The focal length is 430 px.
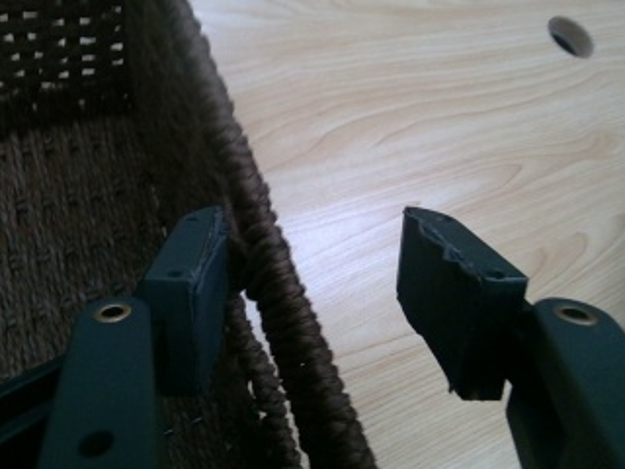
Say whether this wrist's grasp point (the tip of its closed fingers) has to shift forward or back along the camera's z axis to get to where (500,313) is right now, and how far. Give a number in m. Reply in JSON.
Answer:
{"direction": "back", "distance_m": 0.035}

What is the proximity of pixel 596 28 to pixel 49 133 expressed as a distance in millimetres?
488

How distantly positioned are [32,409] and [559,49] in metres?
0.470

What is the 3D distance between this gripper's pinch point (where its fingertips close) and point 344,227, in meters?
0.147

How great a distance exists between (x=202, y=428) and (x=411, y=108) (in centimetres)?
24.9

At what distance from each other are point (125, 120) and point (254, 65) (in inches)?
3.91

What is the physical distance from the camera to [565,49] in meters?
0.405

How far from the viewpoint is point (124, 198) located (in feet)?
0.690

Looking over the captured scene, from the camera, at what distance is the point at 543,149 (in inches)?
13.43

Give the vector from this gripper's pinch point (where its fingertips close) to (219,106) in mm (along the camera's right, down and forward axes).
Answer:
(-26, -39, 9)

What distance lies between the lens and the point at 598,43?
422mm

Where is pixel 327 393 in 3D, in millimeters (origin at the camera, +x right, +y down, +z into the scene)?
(3, 35, 93)

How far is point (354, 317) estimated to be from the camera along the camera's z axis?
0.238 m

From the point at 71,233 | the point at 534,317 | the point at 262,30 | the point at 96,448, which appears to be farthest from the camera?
the point at 262,30

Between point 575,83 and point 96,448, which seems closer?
point 96,448

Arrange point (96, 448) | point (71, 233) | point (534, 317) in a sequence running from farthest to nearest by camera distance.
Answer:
1. point (71, 233)
2. point (534, 317)
3. point (96, 448)

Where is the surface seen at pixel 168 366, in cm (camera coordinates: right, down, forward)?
(-2.7, 2.5, 7.6)

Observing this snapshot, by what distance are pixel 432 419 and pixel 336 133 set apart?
178 mm

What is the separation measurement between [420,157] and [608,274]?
154 mm

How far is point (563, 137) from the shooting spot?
35.4cm

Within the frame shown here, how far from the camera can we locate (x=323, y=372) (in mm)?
94

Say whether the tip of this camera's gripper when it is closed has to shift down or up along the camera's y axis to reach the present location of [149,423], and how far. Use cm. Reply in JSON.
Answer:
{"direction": "down", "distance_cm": 2.0}

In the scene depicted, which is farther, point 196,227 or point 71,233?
point 71,233

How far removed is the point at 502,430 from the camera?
9.54 inches

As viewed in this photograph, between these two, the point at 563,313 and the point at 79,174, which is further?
the point at 79,174

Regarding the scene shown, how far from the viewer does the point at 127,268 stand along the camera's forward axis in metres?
0.200

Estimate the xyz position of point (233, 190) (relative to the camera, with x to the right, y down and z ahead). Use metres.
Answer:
(-0.021, -0.012, 0.111)
